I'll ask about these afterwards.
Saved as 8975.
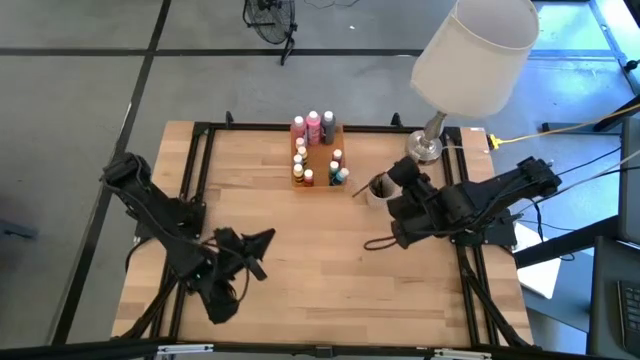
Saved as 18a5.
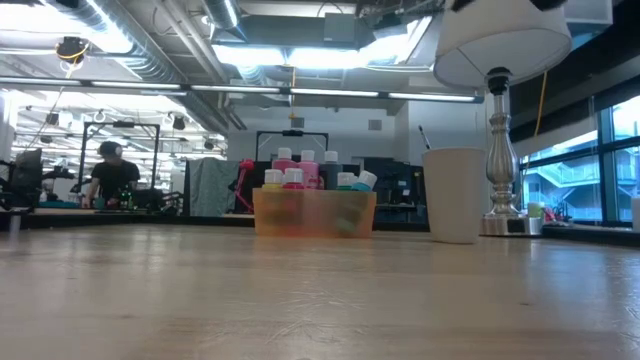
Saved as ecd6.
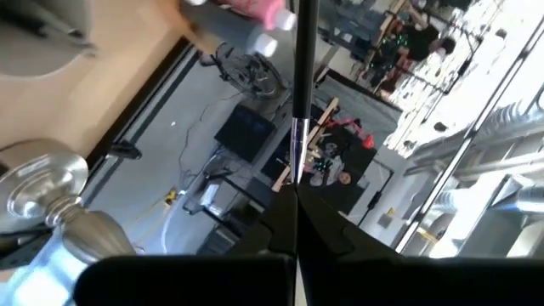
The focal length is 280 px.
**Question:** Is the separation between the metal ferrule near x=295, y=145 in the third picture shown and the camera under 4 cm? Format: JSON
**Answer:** {"estimate": false}

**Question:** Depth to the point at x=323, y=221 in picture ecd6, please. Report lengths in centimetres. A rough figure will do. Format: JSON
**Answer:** {"estimate_cm": 7}

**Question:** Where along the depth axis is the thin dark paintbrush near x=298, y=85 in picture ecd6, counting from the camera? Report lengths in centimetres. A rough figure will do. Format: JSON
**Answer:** {"estimate_cm": 9}

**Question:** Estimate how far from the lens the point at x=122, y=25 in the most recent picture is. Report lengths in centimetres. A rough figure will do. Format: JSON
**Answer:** {"estimate_cm": 37}

